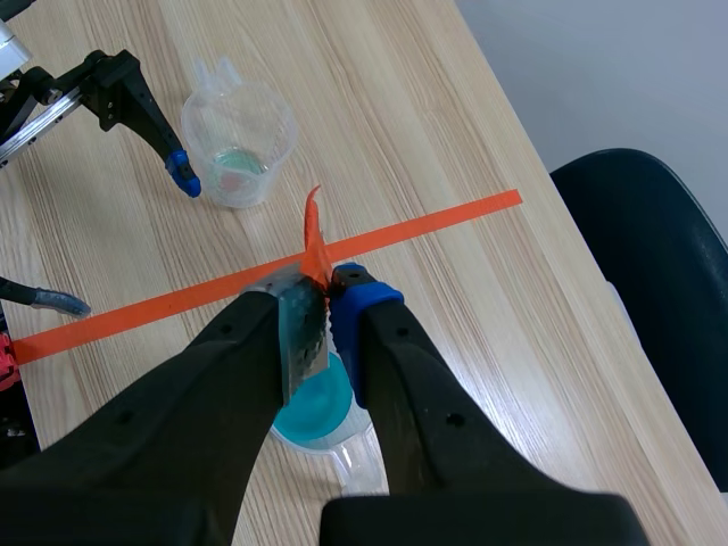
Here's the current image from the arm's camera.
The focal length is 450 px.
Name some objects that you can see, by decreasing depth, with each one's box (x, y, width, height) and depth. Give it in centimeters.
1. black chair: [552, 149, 176, 342], 54.6 cm
2. clear plastic measuring cup: [181, 57, 116, 151], 44.2 cm
3. clear plastic measuring cup: [272, 353, 114, 142], 38.5 cm
4. orange tape strip: [14, 190, 508, 174], 35.0 cm

